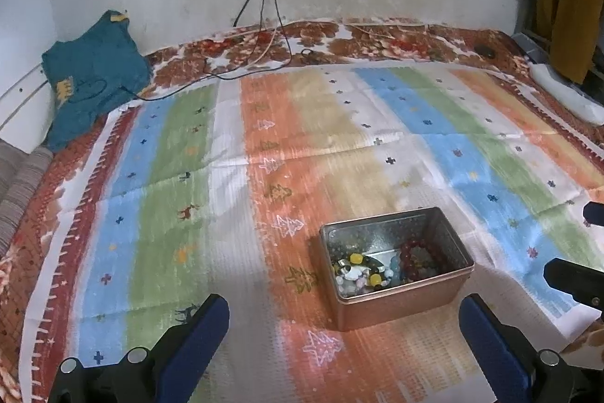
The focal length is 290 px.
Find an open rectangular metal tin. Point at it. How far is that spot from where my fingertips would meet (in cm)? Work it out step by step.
Where the fingertips would meet: pixel (342, 292), depth: about 13.1 cm
Open rectangular metal tin: pixel (403, 307), depth: about 27.1 cm
Forward = object depth - fingertip depth = 27.1 - 13.1 = 14.0 cm
Right of the fingertips: about 6.1 cm
Down from the fingertips: about 5.4 cm
Distance = sqrt(forward^2 + right^2 + down^2) = sqrt(14.0^2 + 6.1^2 + 5.4^2) = 16.2 cm
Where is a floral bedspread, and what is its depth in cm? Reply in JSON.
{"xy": [385, 37], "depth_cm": 90.7}
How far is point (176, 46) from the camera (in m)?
0.799
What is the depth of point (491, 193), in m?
0.437
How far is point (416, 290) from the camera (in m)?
0.252
